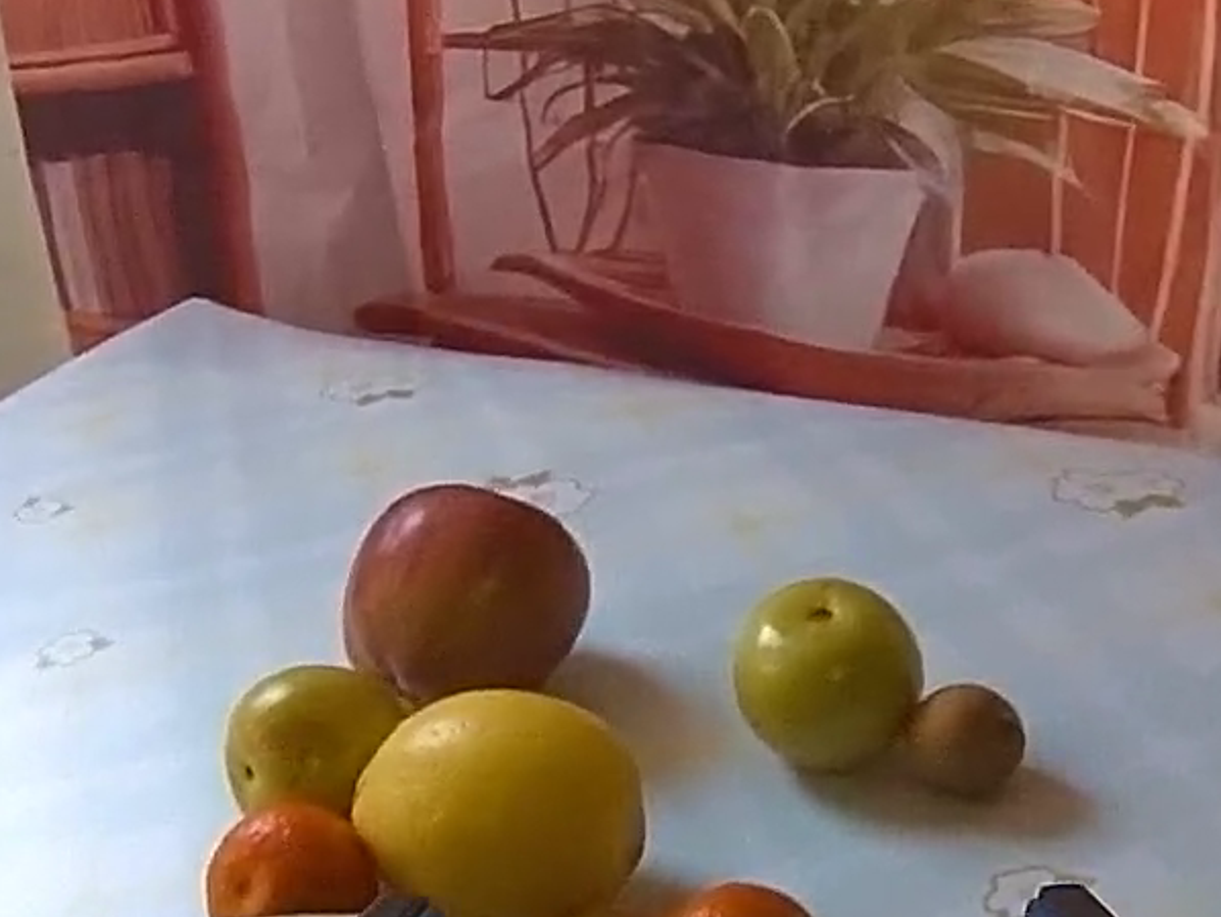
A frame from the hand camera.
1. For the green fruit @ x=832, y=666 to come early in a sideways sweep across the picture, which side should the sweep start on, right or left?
right
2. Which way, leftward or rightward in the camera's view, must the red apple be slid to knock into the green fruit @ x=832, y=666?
rightward
